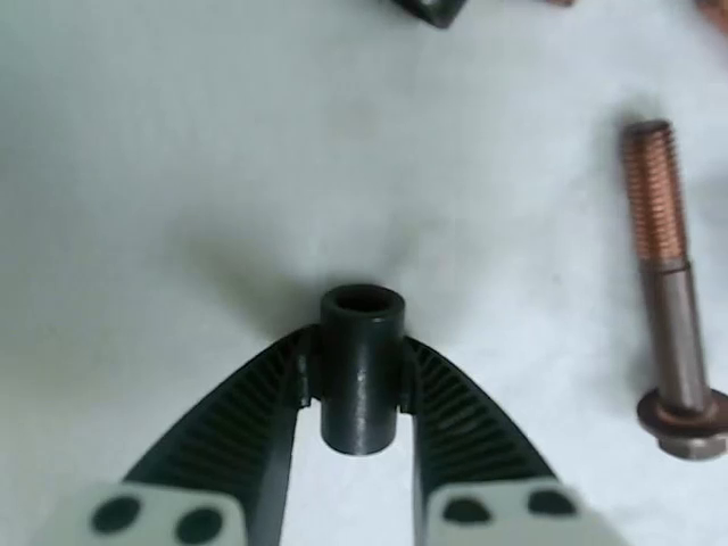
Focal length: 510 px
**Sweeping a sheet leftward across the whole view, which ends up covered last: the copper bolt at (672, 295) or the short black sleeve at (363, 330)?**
The short black sleeve.

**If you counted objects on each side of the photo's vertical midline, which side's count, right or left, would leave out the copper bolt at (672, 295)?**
Left.

